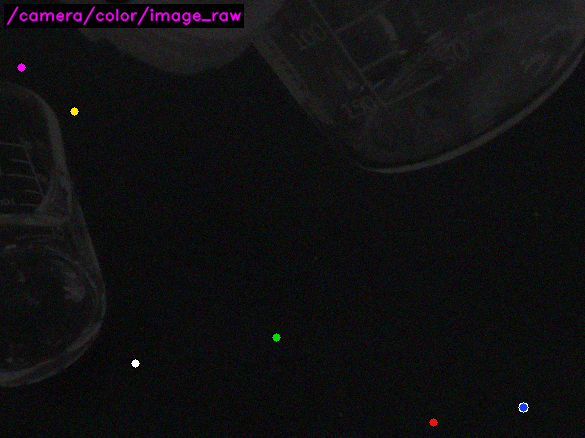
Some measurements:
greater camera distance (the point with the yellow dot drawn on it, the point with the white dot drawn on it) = The point with the yellow dot drawn on it.
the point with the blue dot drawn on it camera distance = 27 cm.
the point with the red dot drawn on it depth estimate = 26 cm.
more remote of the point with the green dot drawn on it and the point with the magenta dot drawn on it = The point with the magenta dot drawn on it.
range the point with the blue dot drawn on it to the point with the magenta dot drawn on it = 31 cm.
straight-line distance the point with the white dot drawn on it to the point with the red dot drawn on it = 12 cm.
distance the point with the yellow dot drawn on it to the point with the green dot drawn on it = 17 cm.
